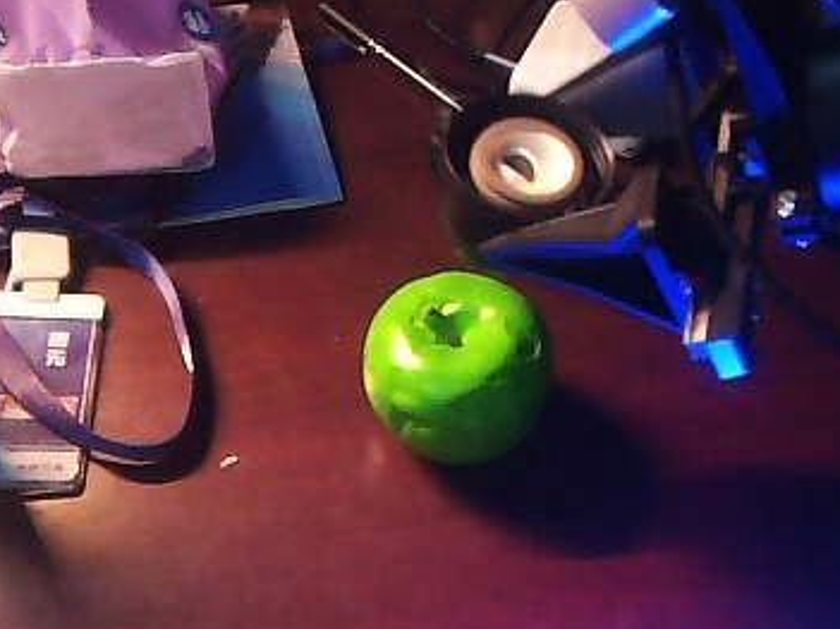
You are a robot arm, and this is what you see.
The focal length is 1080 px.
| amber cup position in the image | amber cup not visible |
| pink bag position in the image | (94, 39) |
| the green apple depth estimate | 0.436 m |
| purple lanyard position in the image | (22, 400) |
